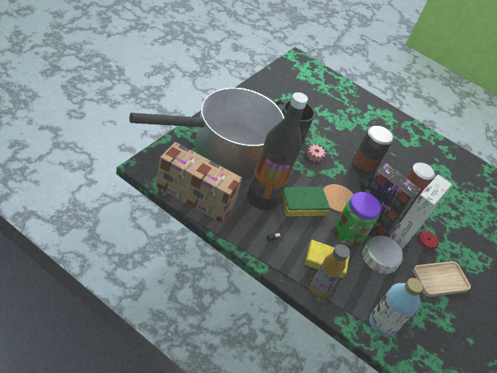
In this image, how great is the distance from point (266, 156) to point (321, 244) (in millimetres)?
226

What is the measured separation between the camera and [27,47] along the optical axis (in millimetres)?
2435

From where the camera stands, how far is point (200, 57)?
2.671 m

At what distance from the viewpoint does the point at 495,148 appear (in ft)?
8.909

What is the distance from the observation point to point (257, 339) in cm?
174.4

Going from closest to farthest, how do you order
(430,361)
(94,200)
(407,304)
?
(407,304) < (430,361) < (94,200)

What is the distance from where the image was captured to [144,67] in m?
2.528

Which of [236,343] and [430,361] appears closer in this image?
[430,361]

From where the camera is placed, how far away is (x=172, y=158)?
1166 millimetres

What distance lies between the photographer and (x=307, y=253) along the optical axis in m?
1.185

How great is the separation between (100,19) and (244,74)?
0.757m

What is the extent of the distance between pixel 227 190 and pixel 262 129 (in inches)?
12.33

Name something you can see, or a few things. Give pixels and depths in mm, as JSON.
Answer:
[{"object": "bottle", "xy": [277, 157], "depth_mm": 1132}, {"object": "tray", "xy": [441, 278], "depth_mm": 1233}]

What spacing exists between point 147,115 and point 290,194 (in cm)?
36.7

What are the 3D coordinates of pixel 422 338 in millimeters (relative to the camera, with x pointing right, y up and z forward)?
(356, -310, 1123)

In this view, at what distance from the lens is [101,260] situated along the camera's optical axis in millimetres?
1807

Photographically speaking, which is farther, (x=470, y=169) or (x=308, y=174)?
(x=470, y=169)

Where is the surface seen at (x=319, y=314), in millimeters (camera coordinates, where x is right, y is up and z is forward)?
(143, -257, 1107)
